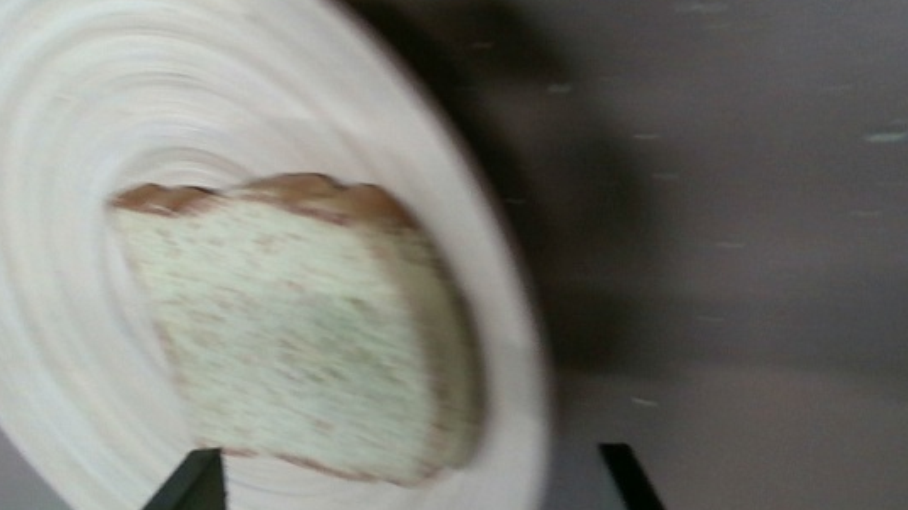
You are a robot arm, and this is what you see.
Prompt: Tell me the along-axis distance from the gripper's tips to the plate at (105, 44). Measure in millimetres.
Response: ~83 millimetres.

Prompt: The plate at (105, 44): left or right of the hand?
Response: Left.

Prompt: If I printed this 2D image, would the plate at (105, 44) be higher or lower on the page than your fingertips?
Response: Higher.

